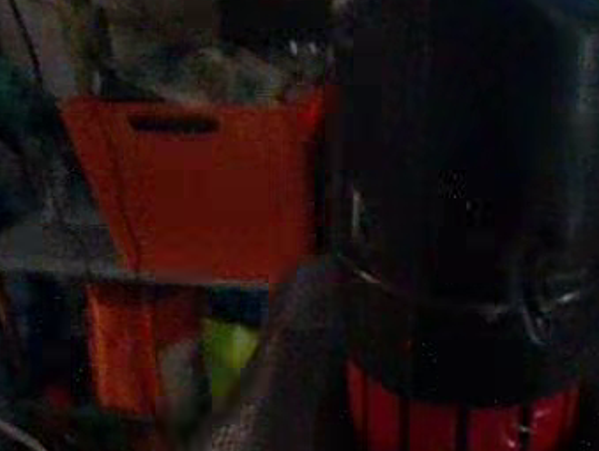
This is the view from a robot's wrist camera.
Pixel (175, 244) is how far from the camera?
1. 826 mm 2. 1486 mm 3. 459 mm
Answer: 1
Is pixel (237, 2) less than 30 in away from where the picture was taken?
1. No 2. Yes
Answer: 1
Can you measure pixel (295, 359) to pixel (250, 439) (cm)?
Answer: 0.9 cm
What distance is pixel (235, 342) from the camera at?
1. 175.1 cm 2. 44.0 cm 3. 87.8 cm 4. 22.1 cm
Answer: 3
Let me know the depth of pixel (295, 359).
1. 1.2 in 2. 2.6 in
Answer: 2
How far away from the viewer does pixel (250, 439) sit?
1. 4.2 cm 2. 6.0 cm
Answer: 2
